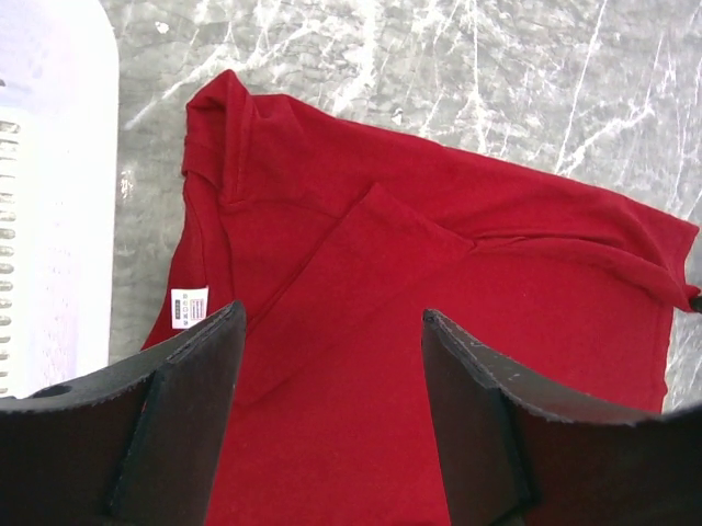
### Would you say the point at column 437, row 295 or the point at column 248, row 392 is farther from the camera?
point at column 437, row 295

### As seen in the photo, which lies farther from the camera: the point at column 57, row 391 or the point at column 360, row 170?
point at column 360, row 170

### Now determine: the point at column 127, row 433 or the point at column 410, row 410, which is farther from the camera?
point at column 410, row 410

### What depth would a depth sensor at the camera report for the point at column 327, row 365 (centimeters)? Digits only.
33

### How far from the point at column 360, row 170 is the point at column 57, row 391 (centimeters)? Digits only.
27

